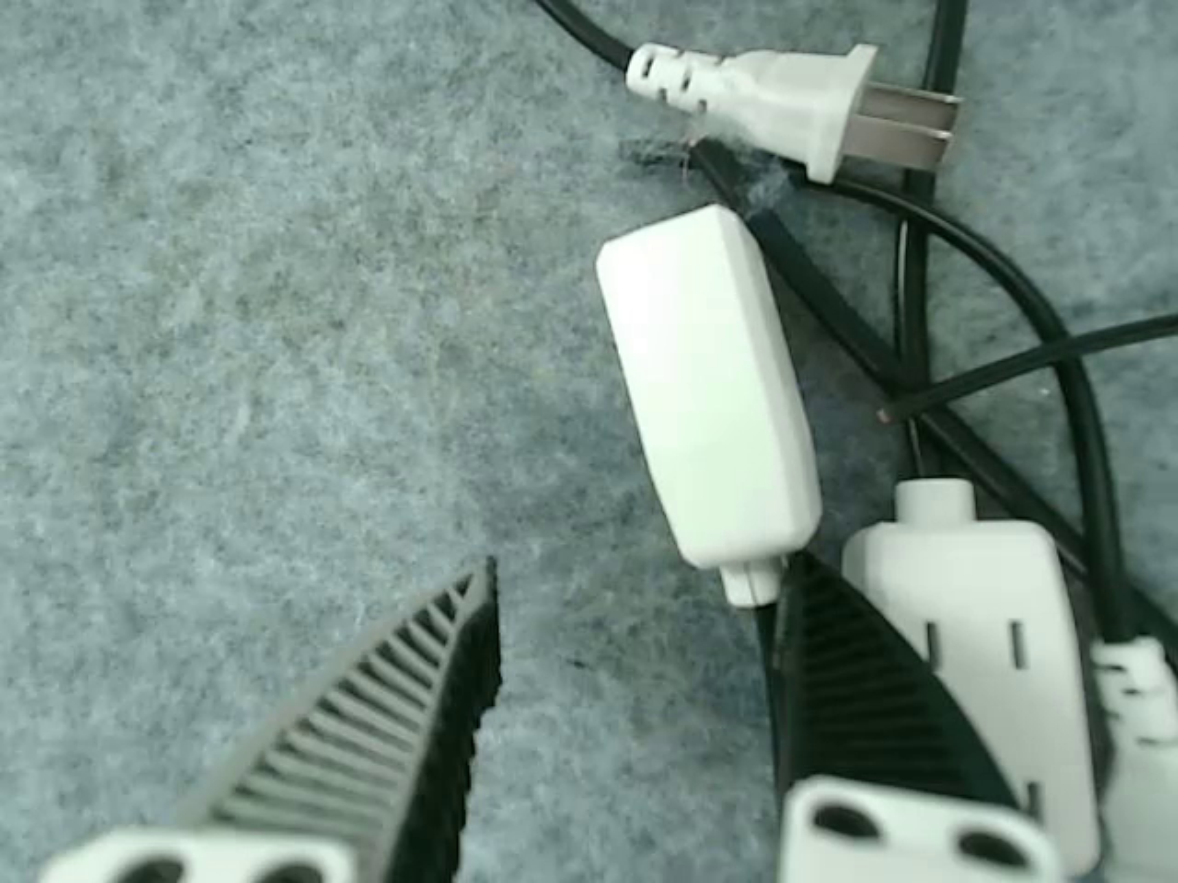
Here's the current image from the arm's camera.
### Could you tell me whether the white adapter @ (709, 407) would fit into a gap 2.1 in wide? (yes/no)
yes

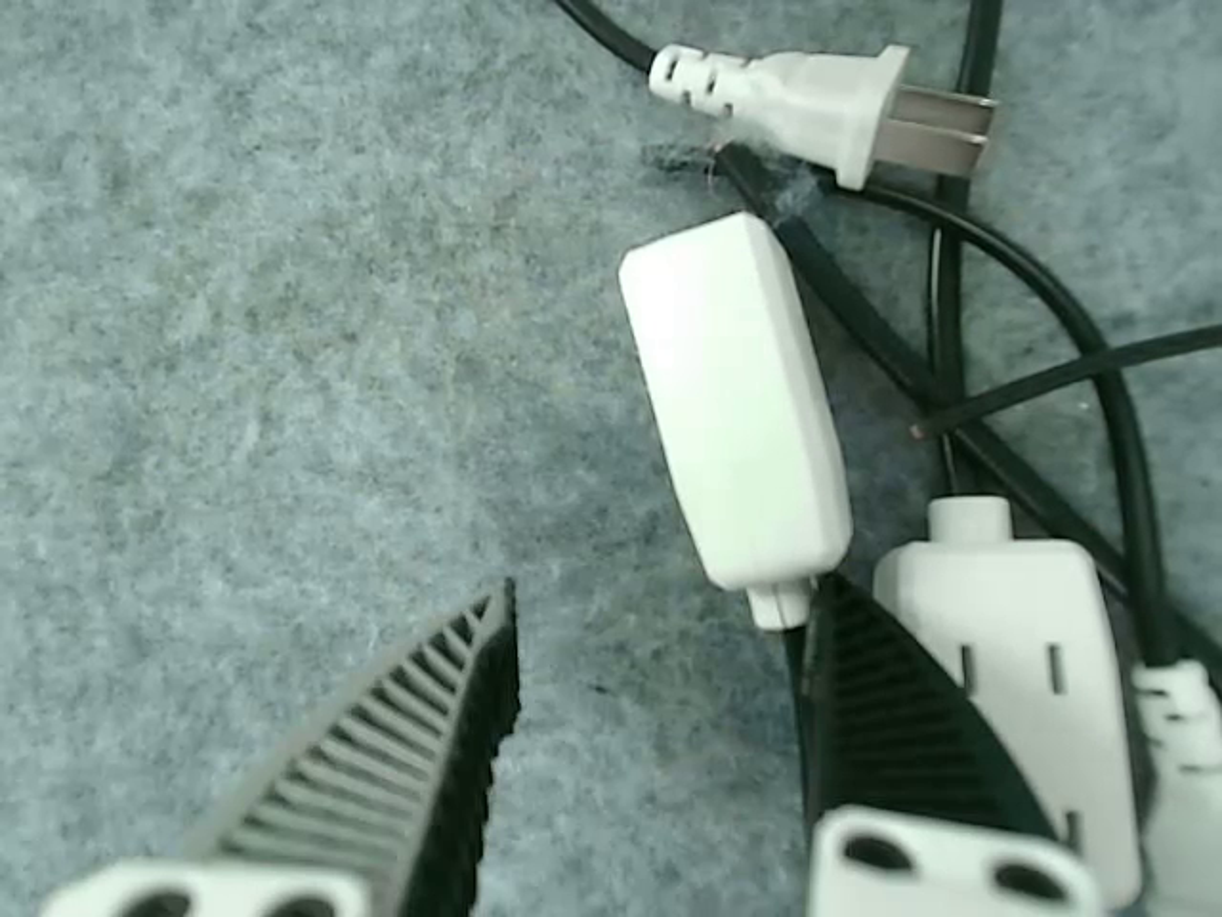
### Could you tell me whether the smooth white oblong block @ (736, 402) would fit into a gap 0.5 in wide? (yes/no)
no

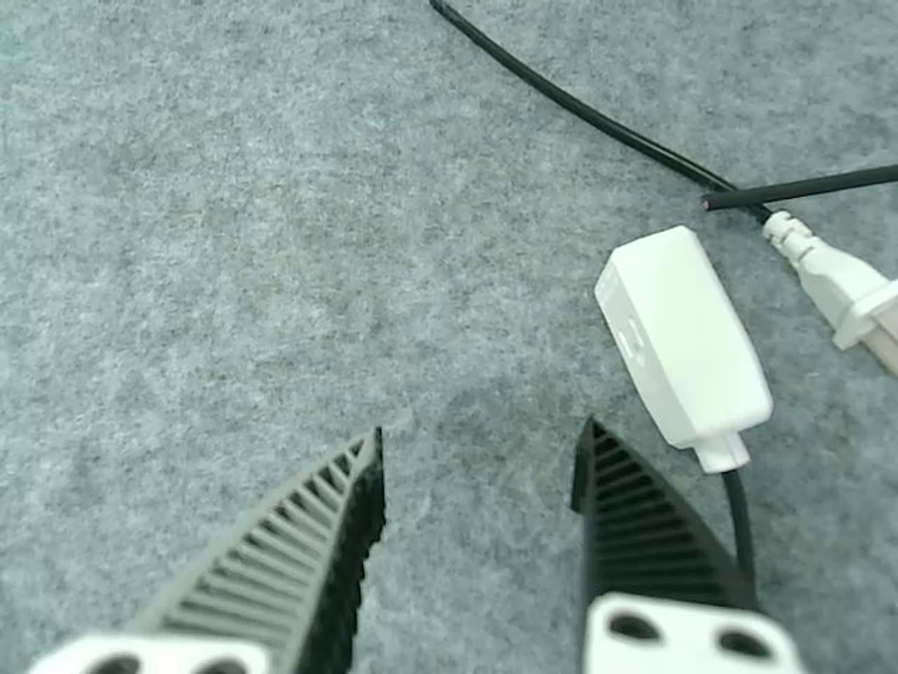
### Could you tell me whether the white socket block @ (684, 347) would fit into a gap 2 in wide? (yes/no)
yes

